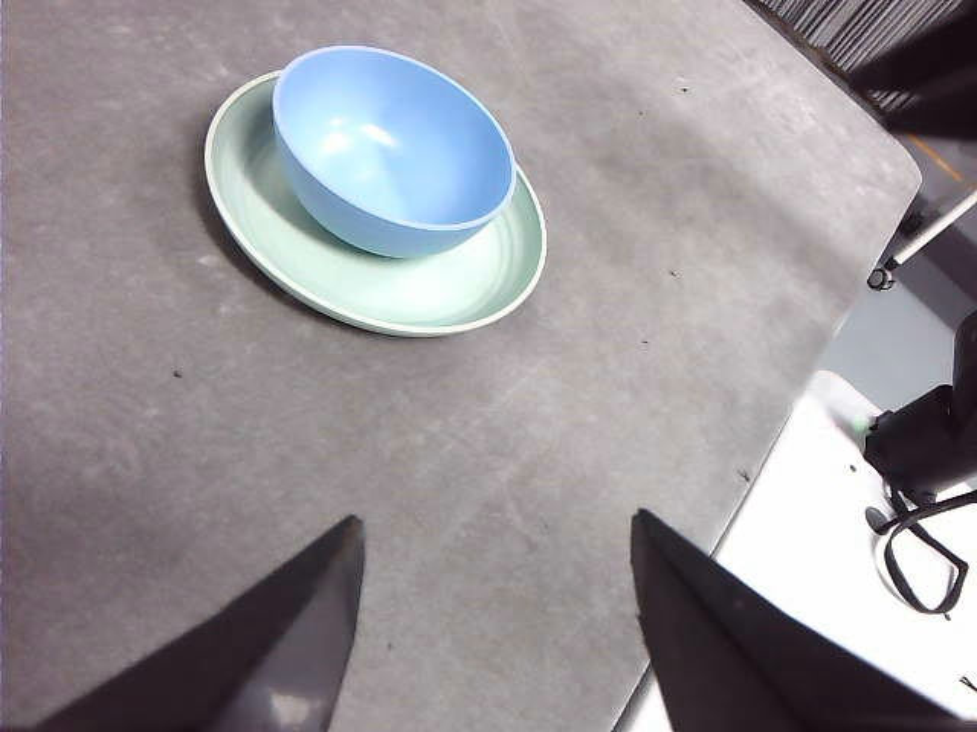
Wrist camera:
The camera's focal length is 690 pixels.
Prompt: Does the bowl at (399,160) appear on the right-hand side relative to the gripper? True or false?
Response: False

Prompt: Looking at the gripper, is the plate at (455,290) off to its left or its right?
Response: Left

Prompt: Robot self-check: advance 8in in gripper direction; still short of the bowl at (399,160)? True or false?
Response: True

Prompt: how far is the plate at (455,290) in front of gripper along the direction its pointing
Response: 302mm

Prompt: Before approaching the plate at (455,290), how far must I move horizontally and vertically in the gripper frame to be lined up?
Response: Left 28mm and down 32mm

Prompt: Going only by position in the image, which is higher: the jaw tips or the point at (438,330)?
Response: The point at (438,330)

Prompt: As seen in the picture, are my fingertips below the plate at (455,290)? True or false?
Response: True

